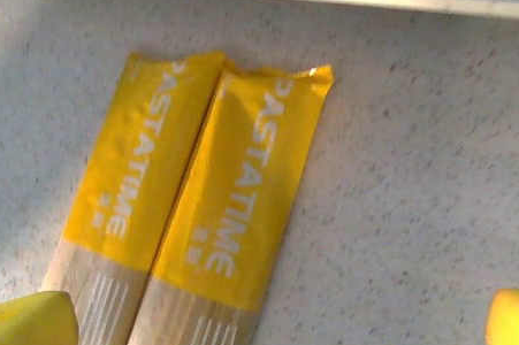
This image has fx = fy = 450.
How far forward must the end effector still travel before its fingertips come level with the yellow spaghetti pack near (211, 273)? 137 millimetres
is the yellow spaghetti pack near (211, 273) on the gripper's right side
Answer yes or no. no
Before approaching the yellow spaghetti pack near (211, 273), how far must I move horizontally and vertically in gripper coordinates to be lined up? left: 39 millimetres, then down: 112 millimetres
